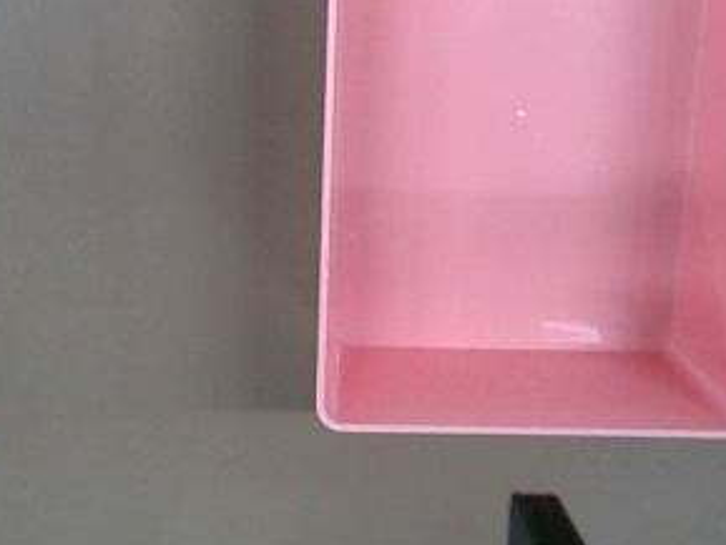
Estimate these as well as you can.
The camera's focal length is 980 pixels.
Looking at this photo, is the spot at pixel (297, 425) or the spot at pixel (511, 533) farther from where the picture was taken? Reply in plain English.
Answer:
Probably the spot at pixel (297, 425).
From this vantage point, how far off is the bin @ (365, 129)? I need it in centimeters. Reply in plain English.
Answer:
59.2 cm or so.
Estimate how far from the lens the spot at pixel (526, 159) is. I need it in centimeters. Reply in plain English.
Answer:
The depth is 60.4 cm.
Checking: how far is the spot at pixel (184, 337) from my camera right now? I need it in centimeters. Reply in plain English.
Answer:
62.3 cm, roughly.
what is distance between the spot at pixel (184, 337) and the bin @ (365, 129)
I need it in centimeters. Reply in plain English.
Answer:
That's roughly 17.6 cm.
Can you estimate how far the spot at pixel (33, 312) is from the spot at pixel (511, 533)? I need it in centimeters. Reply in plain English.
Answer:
I get 51.1 cm.
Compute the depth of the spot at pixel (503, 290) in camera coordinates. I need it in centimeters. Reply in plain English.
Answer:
That's 62.8 cm.
